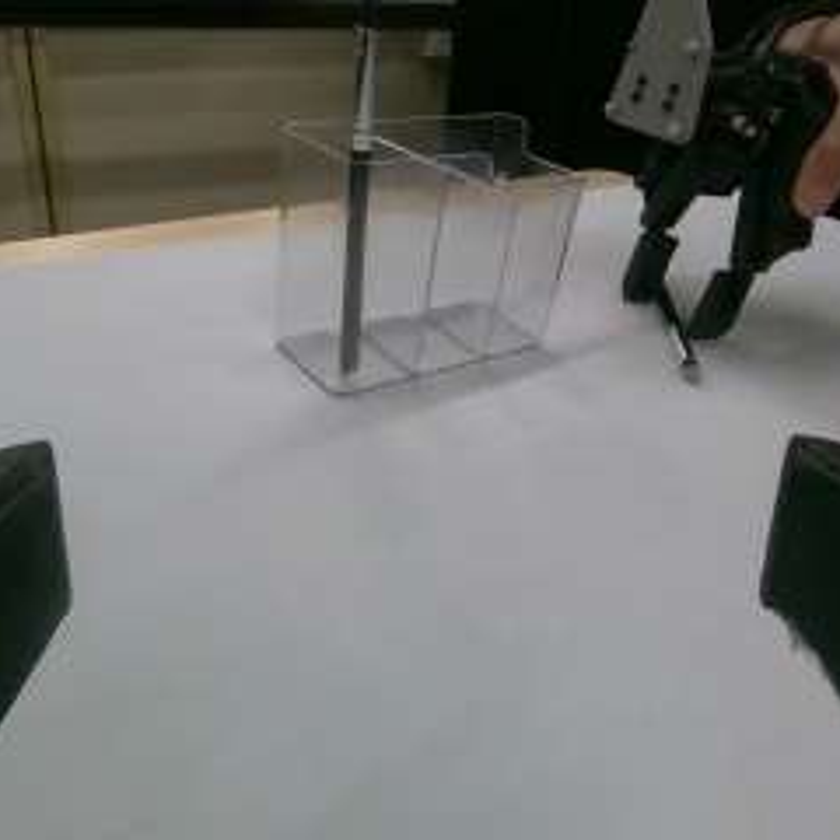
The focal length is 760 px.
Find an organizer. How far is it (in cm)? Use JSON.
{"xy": [470, 201], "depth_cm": 30.8}
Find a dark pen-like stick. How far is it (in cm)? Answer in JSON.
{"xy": [362, 134], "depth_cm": 27.0}
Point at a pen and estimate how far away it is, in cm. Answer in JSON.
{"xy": [663, 295], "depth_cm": 42.9}
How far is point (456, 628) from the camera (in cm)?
22.6
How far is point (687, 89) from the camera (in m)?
0.346
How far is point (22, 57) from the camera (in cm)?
131.5
